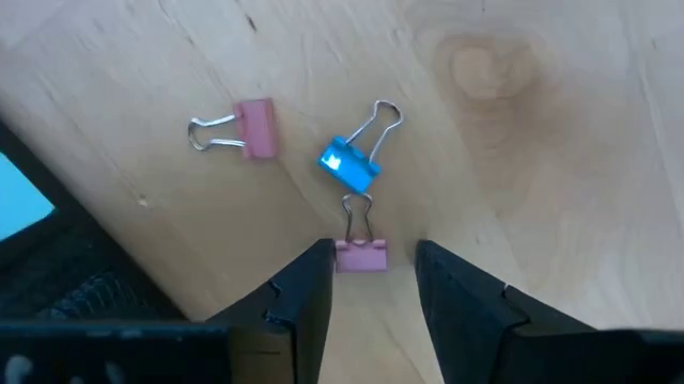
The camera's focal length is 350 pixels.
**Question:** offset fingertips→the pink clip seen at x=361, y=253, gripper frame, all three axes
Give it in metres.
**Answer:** 0.005 metres left, 0.005 metres up and 0.008 metres back.

